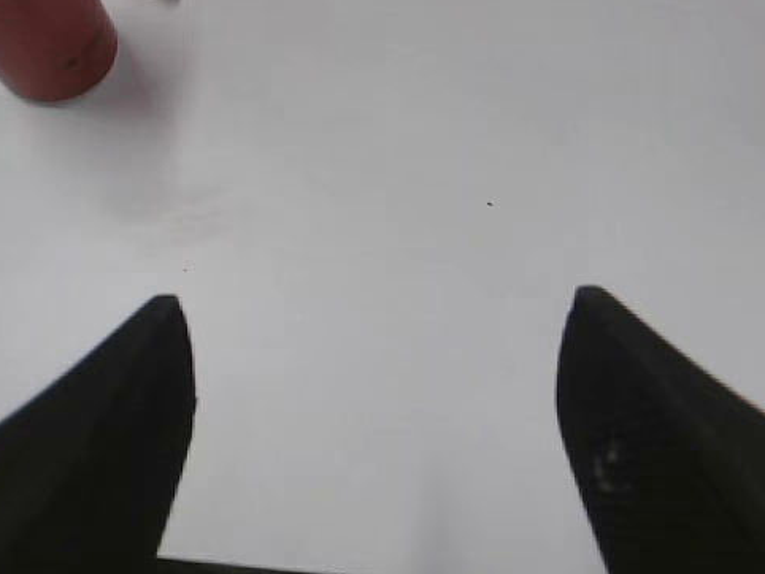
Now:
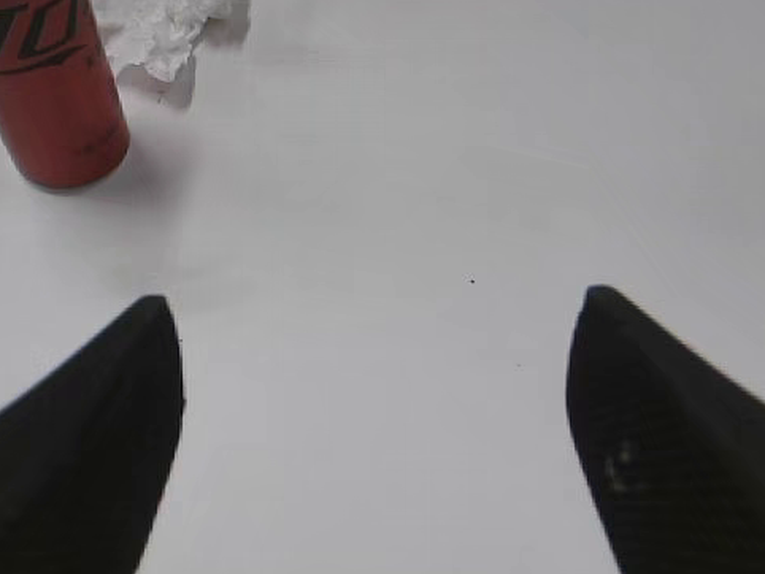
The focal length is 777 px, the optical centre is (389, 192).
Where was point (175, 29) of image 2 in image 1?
out of view
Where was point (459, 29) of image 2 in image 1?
out of view
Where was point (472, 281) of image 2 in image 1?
[488, 200]
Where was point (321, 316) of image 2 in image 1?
[329, 241]
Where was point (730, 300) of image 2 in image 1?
out of view
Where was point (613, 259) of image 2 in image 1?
[642, 172]
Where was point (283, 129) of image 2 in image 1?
[285, 24]
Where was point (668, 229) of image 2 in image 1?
[706, 136]
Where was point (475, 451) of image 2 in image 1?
[485, 383]
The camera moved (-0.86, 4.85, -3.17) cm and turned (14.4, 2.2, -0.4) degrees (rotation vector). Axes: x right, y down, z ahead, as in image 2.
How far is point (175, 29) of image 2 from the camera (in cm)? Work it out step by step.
Same point in image 1: out of view, so can't triangulate
Depth by eye ≈ 43.4 cm
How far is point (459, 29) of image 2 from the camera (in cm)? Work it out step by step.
Same point in image 1: out of view, so can't triangulate
Depth by eye ≈ 47.6 cm
